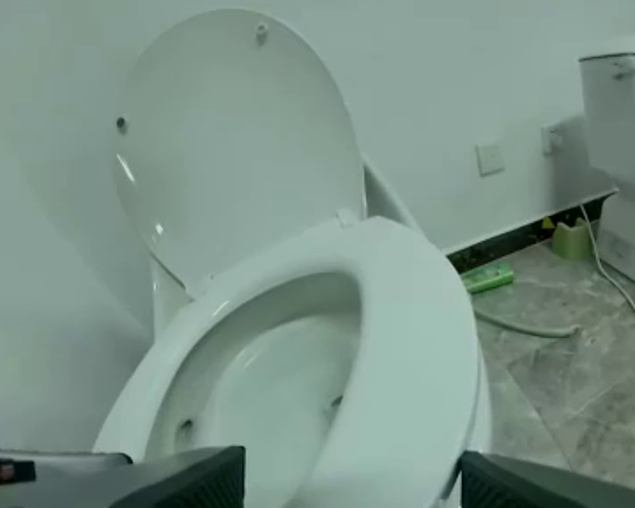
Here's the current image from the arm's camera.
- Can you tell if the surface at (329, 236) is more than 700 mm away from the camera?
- no
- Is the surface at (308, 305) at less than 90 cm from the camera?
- yes
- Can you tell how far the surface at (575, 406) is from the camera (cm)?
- about 32.8 cm
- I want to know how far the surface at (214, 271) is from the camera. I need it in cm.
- about 42.9 cm
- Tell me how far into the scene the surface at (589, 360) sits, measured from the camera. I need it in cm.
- about 38.6 cm
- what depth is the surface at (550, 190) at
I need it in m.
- about 0.726 m
